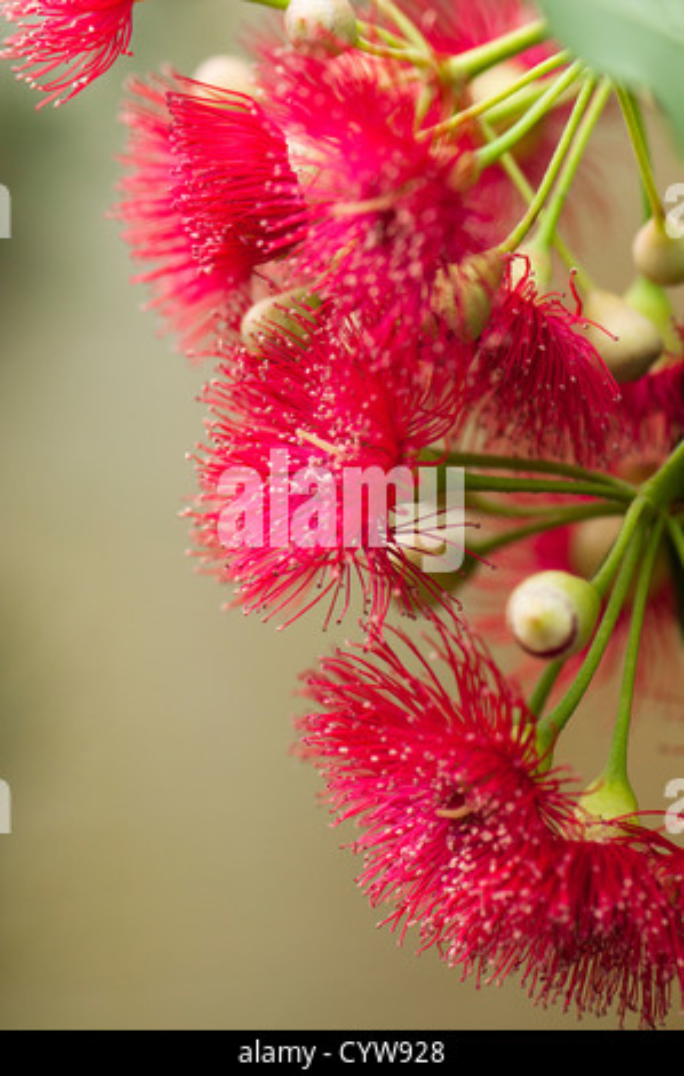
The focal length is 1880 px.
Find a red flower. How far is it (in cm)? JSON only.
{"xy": [319, 468], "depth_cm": 22.4}
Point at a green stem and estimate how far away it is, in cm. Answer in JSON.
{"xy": [632, 660], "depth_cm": 23.1}
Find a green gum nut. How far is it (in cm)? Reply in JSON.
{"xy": [552, 614], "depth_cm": 22.0}
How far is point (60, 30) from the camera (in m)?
0.23
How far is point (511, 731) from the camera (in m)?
0.23
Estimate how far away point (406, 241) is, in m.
0.21
